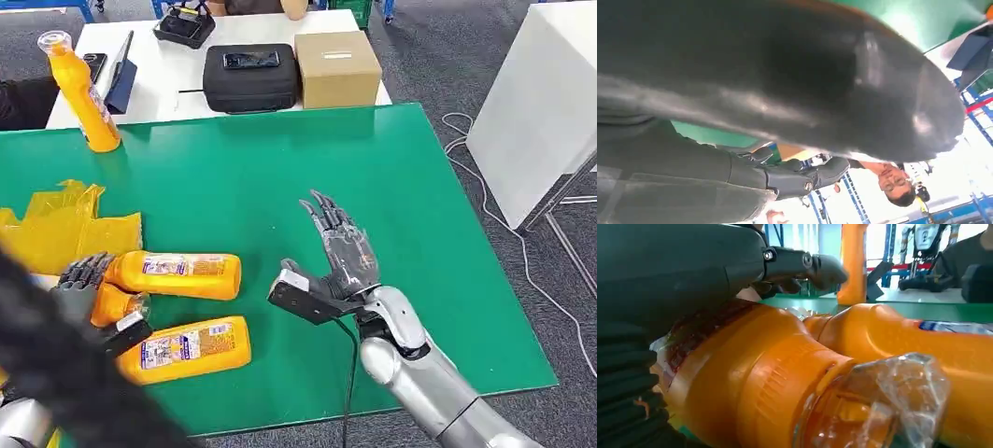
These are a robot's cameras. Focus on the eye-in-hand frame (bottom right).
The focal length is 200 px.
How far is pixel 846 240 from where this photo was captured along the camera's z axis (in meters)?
0.44

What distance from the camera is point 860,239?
43.7 centimetres
